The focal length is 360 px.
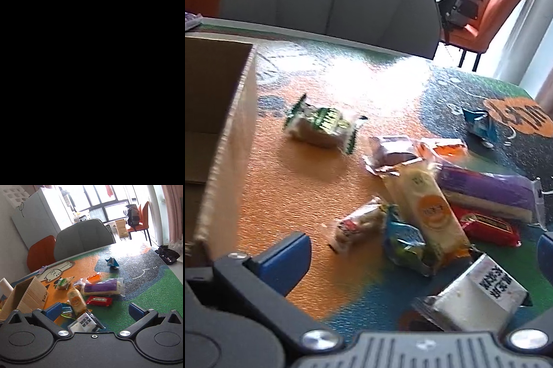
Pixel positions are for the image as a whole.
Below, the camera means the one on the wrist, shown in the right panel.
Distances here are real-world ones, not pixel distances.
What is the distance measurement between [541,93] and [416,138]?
1.717 meters

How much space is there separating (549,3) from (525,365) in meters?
1.982

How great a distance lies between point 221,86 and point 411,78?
0.315 metres

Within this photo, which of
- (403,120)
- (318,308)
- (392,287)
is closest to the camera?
(318,308)

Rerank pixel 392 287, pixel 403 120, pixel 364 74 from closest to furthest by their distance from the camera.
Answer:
1. pixel 392 287
2. pixel 403 120
3. pixel 364 74

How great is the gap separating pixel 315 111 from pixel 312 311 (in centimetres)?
20.1

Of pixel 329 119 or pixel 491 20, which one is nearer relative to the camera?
pixel 329 119

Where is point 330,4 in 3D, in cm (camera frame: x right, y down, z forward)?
(-9.2, -37.5, 69.3)

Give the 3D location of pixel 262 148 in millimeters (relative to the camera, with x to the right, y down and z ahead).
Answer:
(-101, -32, 327)

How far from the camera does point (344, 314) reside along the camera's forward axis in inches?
9.10

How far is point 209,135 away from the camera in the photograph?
1.010 ft

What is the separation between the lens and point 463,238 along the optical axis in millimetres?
277

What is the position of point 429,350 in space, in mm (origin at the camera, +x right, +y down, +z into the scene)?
(10, 31, 60)

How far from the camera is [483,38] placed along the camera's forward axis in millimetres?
1768

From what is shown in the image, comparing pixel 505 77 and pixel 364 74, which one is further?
pixel 505 77

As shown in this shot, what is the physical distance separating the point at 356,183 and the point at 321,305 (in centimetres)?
12.8

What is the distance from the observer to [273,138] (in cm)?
34.1

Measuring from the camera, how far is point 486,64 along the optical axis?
207.0 cm

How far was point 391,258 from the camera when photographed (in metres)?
0.261

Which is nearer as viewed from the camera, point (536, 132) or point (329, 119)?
point (329, 119)

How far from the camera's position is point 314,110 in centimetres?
35.4

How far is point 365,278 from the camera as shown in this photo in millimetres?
256

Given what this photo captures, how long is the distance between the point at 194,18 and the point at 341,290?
456 mm
